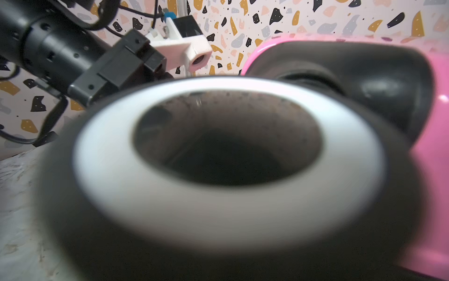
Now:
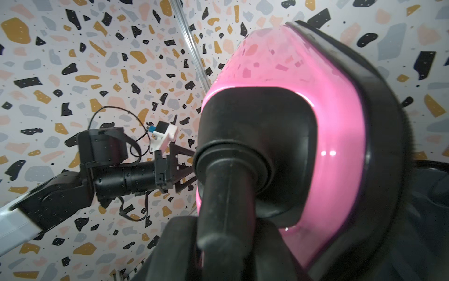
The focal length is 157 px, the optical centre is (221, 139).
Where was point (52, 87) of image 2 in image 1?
out of view
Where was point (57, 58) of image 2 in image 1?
out of view
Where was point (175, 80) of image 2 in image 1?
out of view
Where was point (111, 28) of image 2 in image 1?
out of view
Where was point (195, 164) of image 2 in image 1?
moved
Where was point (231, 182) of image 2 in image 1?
moved
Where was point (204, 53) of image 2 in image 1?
out of view
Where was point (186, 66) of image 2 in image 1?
out of view
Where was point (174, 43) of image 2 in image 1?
out of view
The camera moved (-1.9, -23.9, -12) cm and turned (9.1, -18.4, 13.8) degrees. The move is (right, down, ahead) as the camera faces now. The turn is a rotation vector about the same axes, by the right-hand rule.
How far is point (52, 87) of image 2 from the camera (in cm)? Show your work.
Match in image 1: out of view, so can't triangulate
Depth ≈ 50.3 cm
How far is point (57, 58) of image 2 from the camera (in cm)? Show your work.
Match in image 1: out of view, so can't triangulate
Depth ≈ 50.9 cm
